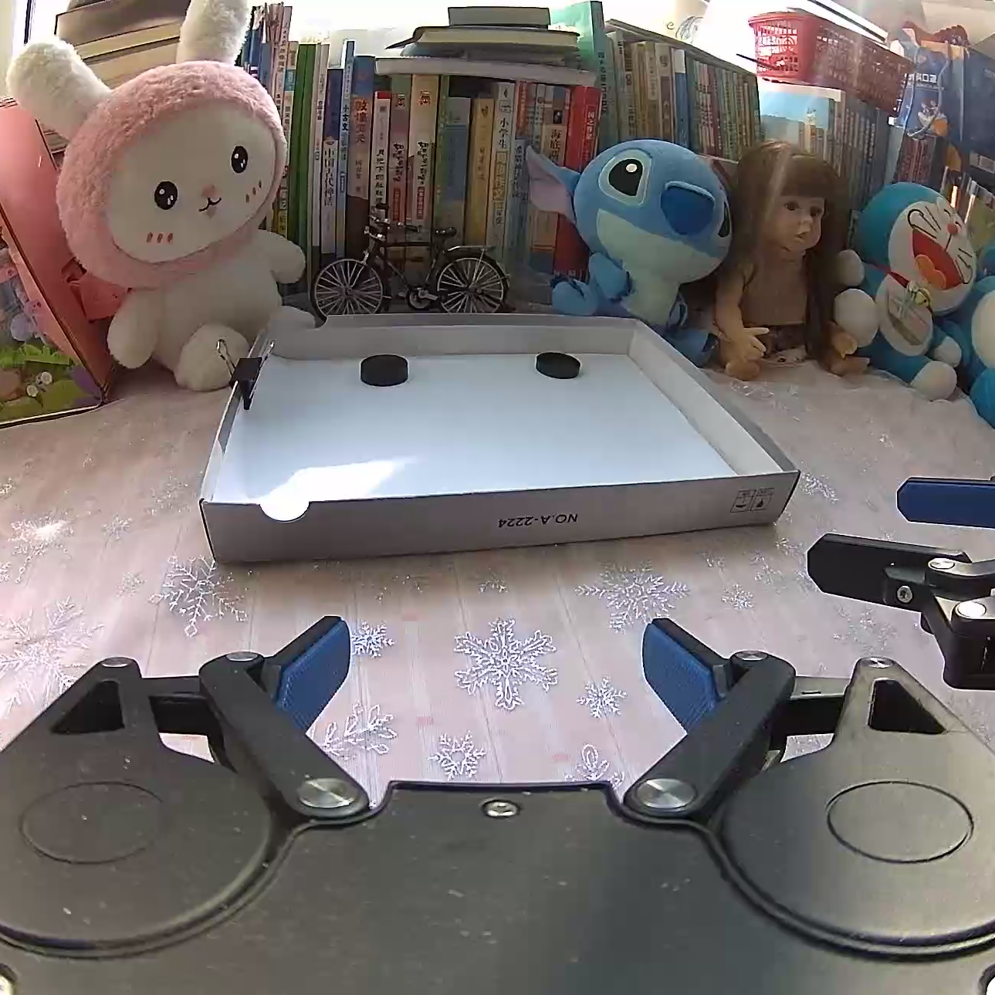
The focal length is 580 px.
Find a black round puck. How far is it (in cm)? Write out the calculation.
Pixel: (380, 370)
Endpoints: (360, 370), (407, 370)
Span in the image = 407 − 360 = 47 px
Real span ≈ 3.3 cm
Distance = focal length × real span / span in the image = 580 × 3.3 / 47 = 40.7 cm
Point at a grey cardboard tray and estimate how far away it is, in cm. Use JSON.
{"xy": [479, 455], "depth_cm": 32.9}
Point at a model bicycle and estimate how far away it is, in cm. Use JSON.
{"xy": [462, 280], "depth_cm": 50.3}
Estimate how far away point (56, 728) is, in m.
0.063
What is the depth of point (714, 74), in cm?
48.9
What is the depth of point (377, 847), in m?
0.051
